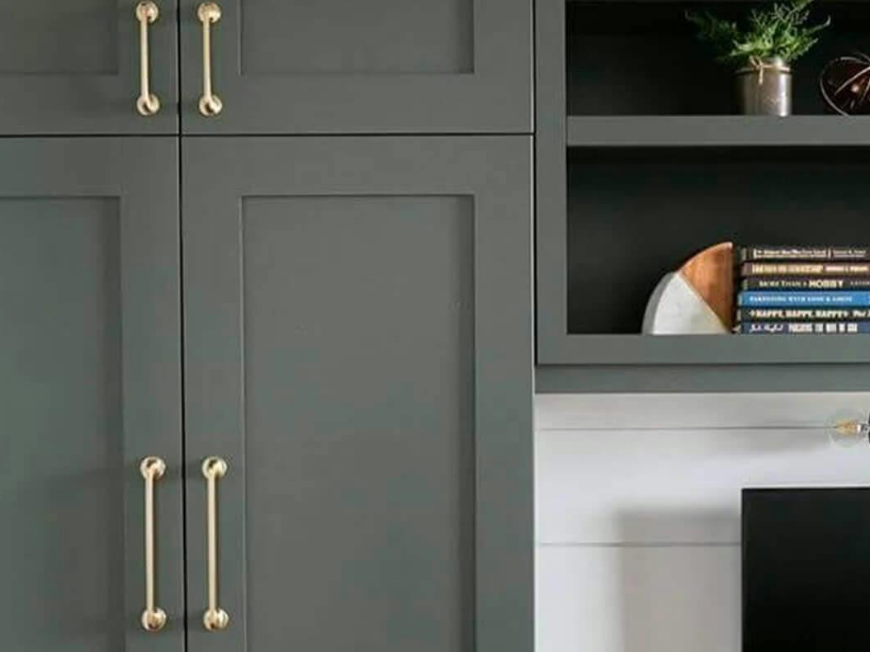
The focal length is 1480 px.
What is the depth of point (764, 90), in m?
2.062
